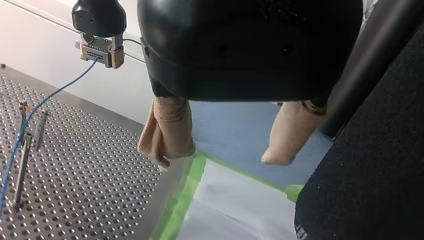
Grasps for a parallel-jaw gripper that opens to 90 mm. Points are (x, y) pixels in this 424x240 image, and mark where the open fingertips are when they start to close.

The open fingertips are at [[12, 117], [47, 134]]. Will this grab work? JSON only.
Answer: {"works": true}

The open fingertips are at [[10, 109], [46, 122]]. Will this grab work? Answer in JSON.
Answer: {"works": true}

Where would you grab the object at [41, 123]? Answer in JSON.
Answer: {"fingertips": [[6, 113], [50, 122]]}

